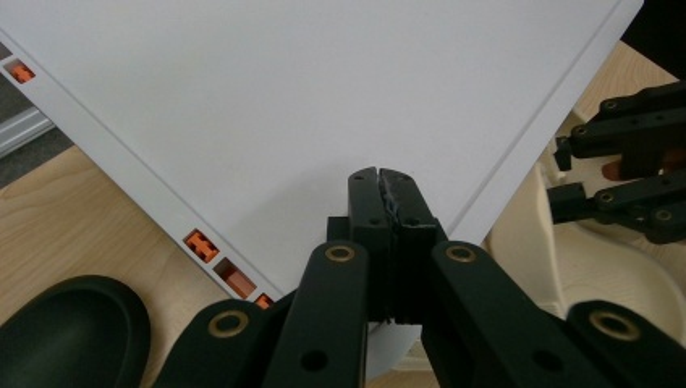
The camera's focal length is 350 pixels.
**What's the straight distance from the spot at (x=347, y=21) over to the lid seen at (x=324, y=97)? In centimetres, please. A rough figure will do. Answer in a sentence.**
The actual distance between the spot at (x=347, y=21) and the lid seen at (x=324, y=97) is close to 4 cm.

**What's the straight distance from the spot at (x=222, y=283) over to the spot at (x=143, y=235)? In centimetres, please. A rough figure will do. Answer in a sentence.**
The actual distance between the spot at (x=222, y=283) and the spot at (x=143, y=235) is close to 20 cm.

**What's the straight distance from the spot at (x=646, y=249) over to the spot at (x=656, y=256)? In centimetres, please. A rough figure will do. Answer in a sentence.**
The actual distance between the spot at (x=646, y=249) and the spot at (x=656, y=256) is close to 1 cm.

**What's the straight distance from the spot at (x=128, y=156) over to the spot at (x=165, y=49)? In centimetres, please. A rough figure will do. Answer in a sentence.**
The actual distance between the spot at (x=128, y=156) and the spot at (x=165, y=49) is close to 4 cm.

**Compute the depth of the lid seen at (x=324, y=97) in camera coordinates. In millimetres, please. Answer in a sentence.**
The lid seen at (x=324, y=97) is at a depth of 126 mm.

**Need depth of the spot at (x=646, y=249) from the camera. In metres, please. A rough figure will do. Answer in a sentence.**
The camera sees the spot at (x=646, y=249) at a depth of 0.31 m.

